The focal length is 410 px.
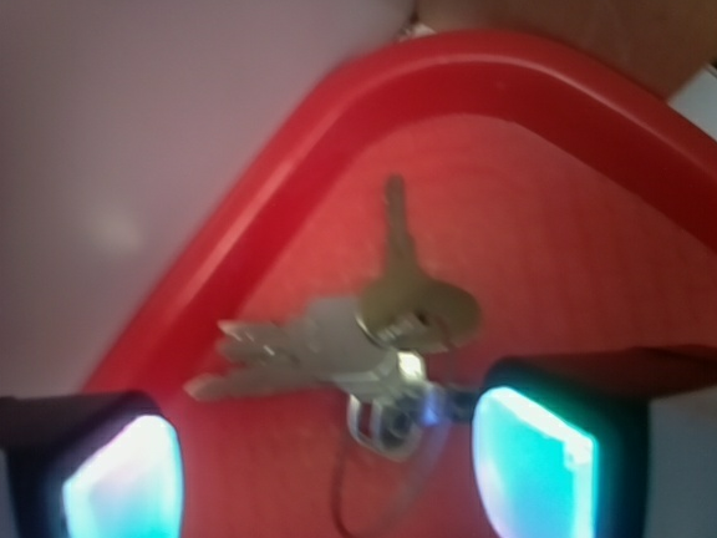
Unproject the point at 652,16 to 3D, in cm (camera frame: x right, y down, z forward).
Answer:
(6.4, -5.4, 8.4)

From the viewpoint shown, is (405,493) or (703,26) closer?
(703,26)

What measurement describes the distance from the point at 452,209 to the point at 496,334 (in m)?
0.036

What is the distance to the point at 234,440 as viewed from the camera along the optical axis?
11.2cm

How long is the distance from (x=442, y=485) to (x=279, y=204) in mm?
86

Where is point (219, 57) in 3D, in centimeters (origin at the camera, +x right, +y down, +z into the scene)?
(-2.9, -4.5, 8.4)

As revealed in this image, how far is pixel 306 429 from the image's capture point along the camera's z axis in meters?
0.111

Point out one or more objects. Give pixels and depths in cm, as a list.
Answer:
- silver keys [351,331]: 10.7 cm

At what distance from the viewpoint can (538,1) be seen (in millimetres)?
100

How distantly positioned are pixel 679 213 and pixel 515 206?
0.043 meters

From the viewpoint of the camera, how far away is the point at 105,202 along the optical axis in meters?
0.083

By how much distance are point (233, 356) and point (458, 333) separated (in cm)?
6.2

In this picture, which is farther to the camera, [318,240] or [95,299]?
[318,240]

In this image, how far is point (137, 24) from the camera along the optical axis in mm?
66

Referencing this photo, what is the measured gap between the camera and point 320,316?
111 mm

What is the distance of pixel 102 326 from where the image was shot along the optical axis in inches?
4.07

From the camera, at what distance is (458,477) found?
105mm
